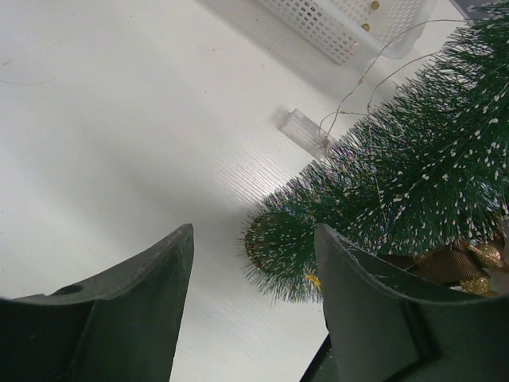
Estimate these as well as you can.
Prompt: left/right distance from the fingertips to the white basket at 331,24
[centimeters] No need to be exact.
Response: right: 10 cm

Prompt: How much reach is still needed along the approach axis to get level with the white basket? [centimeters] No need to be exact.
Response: 36 cm

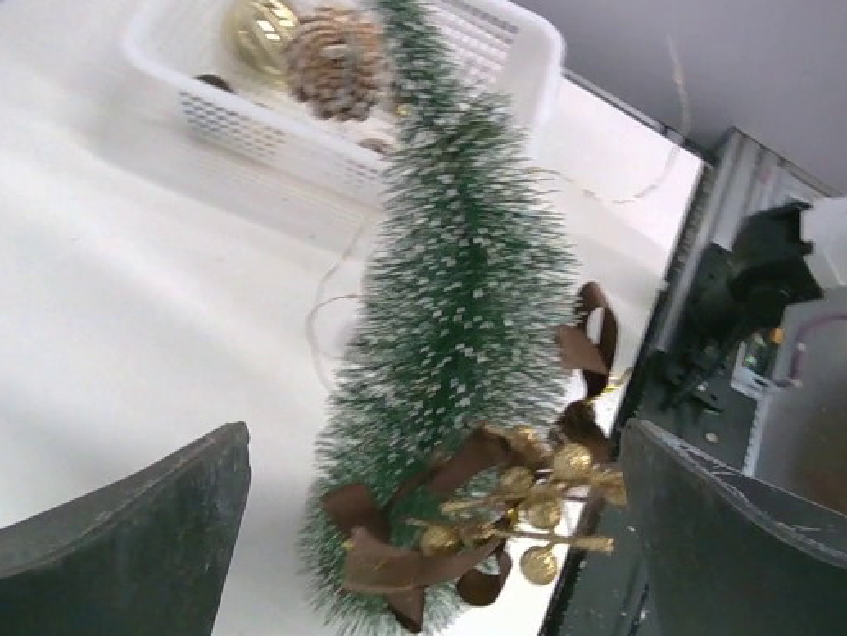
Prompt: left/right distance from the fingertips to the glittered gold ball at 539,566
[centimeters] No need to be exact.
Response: right: 4 cm

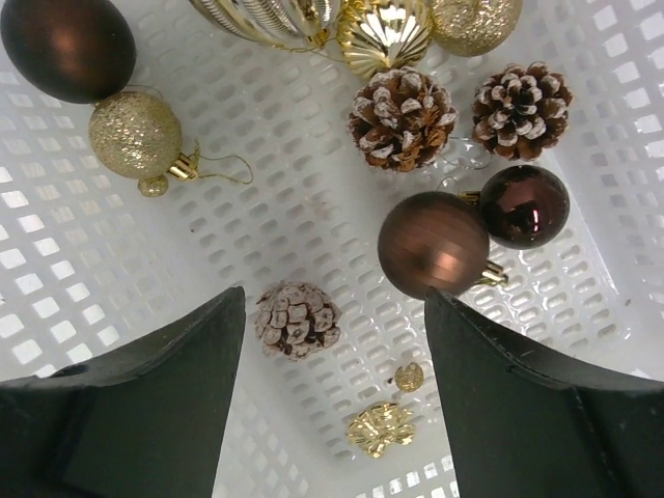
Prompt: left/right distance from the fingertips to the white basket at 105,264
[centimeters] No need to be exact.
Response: left: 10 cm

